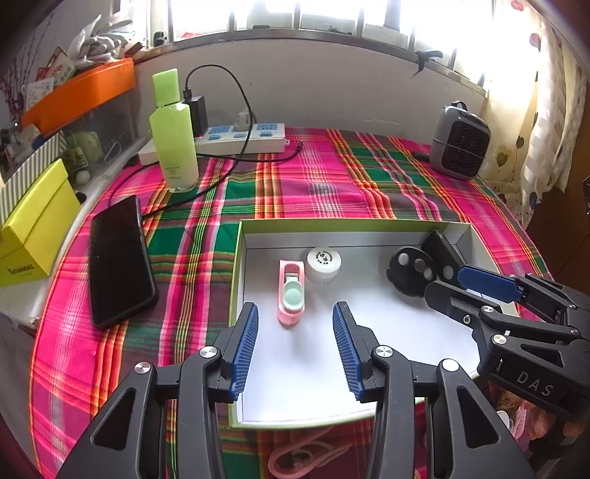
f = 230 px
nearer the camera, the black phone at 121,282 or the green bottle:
the black phone
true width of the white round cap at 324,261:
2.6 centimetres
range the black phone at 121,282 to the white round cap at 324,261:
17.9 centimetres
